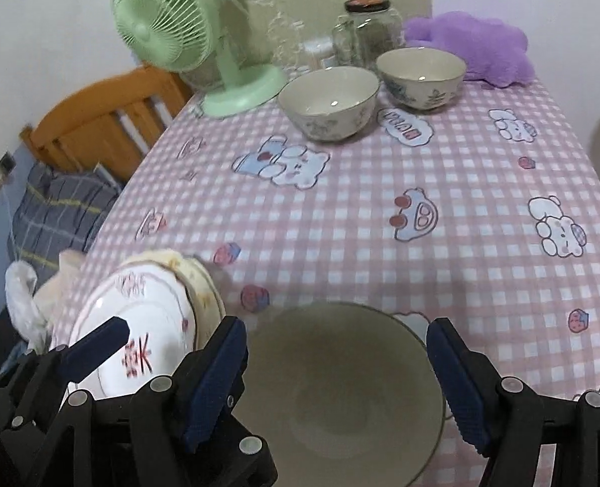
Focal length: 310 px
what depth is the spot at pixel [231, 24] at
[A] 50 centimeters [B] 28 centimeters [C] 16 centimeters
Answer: [A] 50 centimeters
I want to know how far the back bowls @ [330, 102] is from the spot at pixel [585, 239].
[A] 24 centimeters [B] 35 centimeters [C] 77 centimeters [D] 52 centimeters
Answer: [B] 35 centimeters
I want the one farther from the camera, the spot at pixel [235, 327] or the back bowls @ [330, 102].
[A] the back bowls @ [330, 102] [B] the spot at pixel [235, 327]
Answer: [A] the back bowls @ [330, 102]
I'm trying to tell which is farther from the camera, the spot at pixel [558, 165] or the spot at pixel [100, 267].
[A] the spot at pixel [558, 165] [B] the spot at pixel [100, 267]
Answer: [B] the spot at pixel [100, 267]
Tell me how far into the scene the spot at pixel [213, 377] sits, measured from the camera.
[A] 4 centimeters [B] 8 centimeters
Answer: [B] 8 centimeters
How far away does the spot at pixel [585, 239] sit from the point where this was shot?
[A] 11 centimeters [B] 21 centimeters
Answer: [B] 21 centimeters
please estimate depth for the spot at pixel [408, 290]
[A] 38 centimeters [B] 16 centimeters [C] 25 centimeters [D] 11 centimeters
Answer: [C] 25 centimeters
